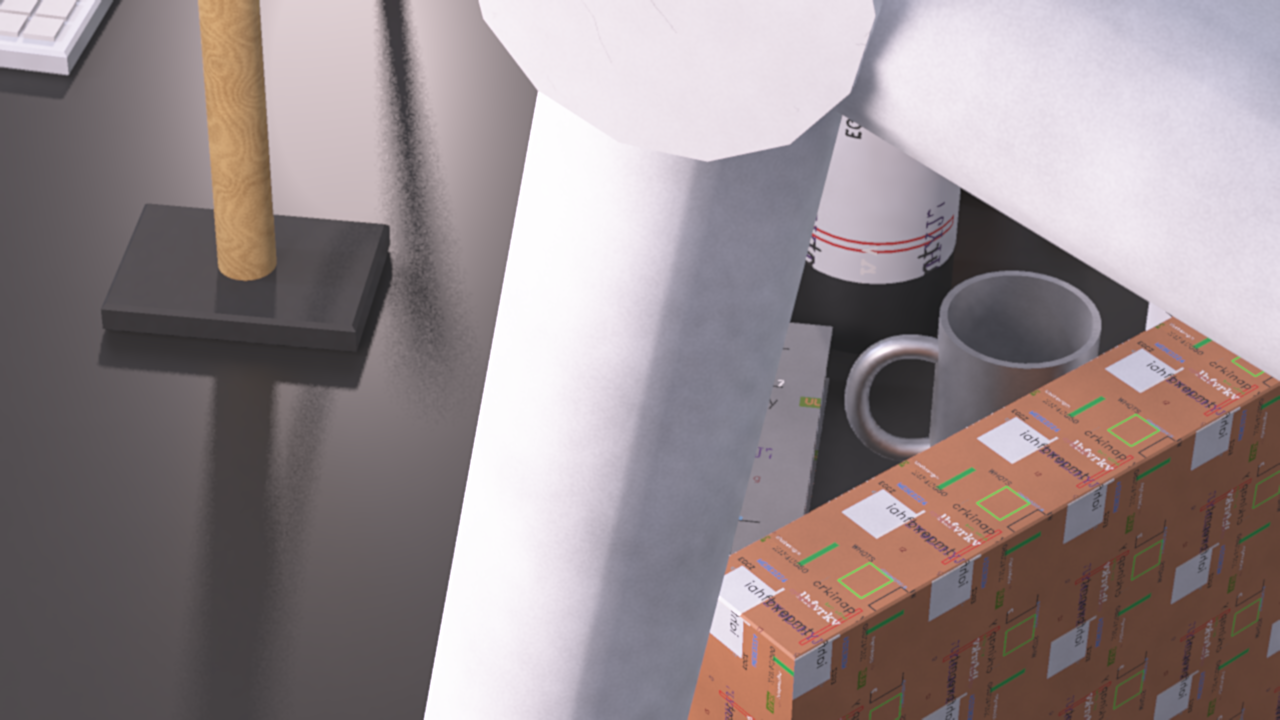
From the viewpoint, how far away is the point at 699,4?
70.6cm

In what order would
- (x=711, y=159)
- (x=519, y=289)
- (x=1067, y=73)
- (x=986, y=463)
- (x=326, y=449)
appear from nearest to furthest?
(x=1067, y=73) < (x=711, y=159) < (x=519, y=289) < (x=986, y=463) < (x=326, y=449)

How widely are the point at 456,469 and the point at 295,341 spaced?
112 mm

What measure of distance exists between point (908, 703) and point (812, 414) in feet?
1.010

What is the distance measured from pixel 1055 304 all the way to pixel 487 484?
608 mm

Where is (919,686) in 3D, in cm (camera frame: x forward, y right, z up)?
(114.2, 9.4, -11.0)

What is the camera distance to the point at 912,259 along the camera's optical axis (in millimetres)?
1489

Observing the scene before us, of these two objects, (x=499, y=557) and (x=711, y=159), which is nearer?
(x=711, y=159)

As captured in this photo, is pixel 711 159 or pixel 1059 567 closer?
pixel 711 159

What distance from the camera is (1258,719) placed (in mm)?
1321

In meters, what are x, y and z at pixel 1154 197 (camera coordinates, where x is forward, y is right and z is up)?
(0.680, 0.103, 0.033)

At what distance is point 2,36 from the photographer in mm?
1690

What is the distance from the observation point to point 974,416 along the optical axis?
1.383m

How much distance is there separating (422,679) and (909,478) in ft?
0.905

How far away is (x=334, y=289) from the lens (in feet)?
5.006

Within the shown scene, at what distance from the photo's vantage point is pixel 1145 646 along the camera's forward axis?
1.232 m

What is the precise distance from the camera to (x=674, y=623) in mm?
858

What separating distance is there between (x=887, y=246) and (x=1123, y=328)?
0.129m

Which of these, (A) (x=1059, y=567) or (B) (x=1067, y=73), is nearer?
(B) (x=1067, y=73)

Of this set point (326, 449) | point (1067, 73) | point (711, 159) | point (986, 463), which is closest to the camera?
point (1067, 73)

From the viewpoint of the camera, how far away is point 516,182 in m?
1.620

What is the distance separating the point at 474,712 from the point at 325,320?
0.641 meters

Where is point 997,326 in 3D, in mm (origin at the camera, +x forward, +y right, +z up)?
(1425, 151, 14)
